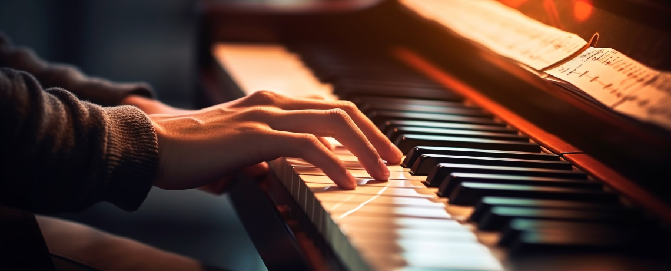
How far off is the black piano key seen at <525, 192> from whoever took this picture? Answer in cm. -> 49.2 centimeters
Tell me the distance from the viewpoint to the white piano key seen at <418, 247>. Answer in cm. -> 43.7 centimeters
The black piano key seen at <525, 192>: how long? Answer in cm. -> 8.6 centimeters
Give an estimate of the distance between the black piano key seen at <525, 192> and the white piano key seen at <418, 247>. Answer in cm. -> 8.4 centimeters
